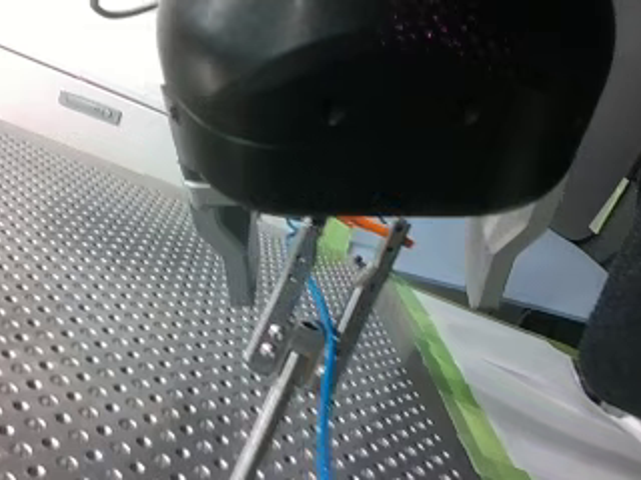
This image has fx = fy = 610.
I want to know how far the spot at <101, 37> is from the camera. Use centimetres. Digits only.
115.9
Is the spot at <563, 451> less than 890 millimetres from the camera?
yes
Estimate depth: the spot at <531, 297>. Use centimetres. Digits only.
94.9
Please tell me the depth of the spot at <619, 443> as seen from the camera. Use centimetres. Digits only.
65.2
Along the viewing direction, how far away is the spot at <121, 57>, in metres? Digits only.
1.175
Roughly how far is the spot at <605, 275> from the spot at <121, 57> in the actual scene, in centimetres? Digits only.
101.5
